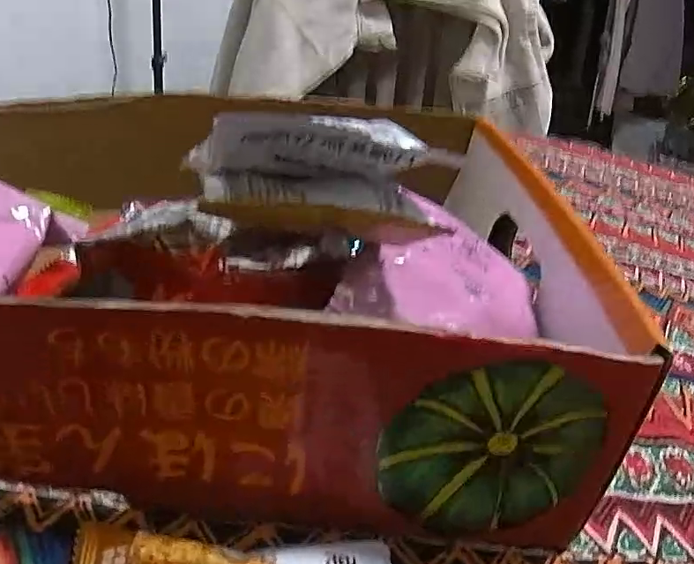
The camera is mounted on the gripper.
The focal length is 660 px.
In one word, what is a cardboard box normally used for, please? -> Storage
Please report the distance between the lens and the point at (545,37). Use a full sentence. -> The range from the camera to the point at (545,37) is 1086 millimetres.
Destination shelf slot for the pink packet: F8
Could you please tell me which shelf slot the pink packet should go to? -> The pink packet should go to shelf slot F8.
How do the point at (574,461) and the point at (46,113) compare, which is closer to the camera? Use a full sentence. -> In the depth comparison of the point at (574,461) and the point at (46,113), the closer one is the point at (574,461).
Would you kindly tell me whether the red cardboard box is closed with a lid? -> No, the red cardboard box is open at the top.
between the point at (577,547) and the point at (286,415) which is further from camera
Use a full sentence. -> Measured from the camera, the farther of the point at (577,547) and the point at (286,415) is the point at (577,547).
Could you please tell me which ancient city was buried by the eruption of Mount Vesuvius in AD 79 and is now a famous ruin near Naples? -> The city was Pompeii.
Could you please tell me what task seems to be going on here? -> Wrapped packets seem to be being put into or taken out of an open cardboard box.
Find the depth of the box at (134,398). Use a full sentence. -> The box at (134,398) has a depth from the camera of 145 millimetres.
